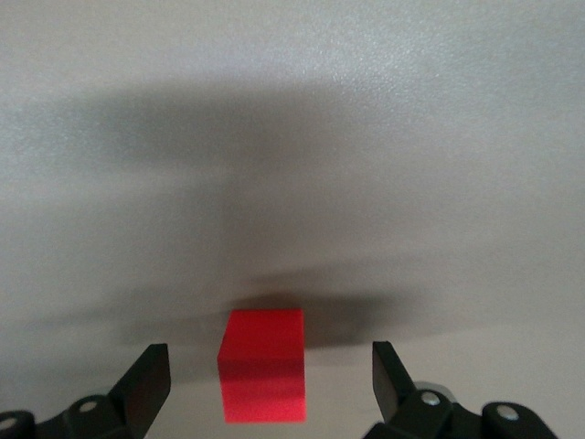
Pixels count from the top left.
* **end effector lateral offset to the red cube (cm; positive means right):** -0.3
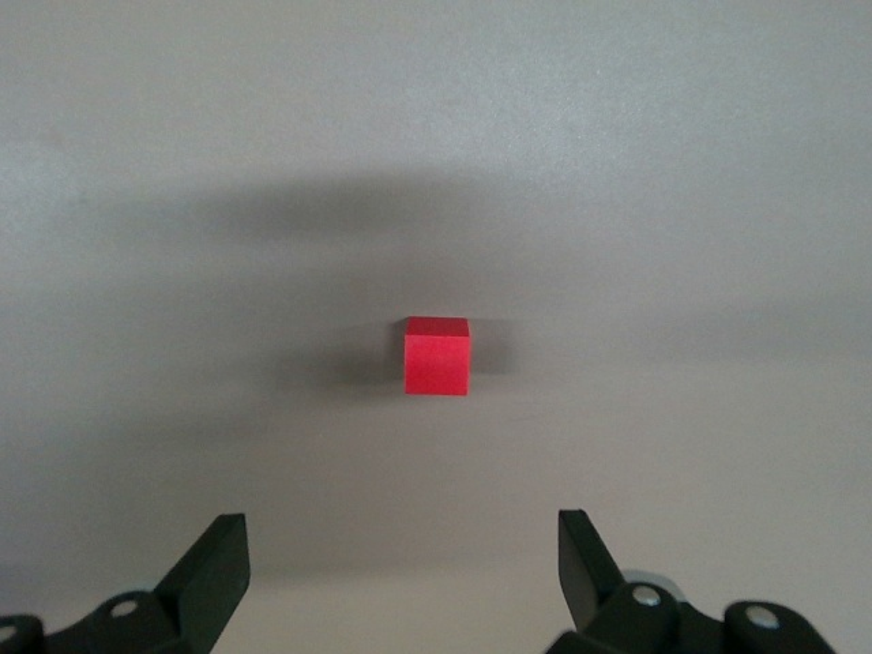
* **end effector lateral offset to the red cube (cm; count right as positive):** +1.1
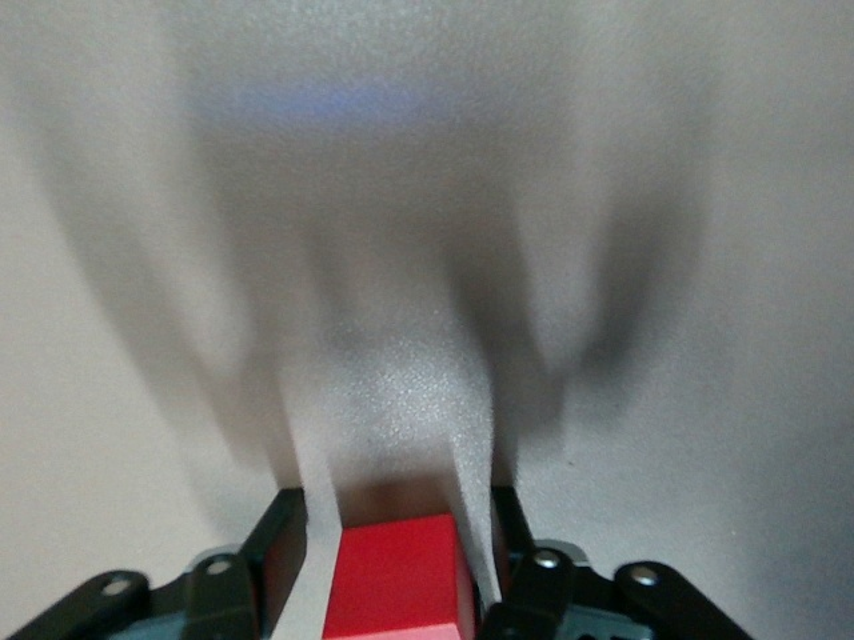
* **end effector lateral offset to the red cube (cm; use signs: + is right):** +0.3
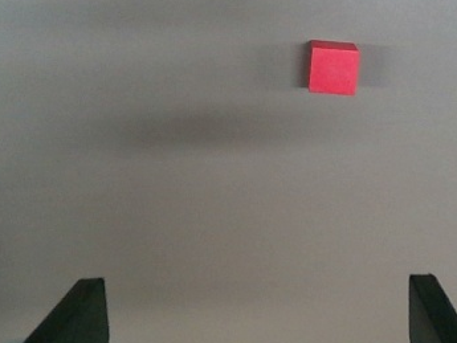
* **end effector lateral offset to the red cube (cm; use signs: + is right):** +4.5
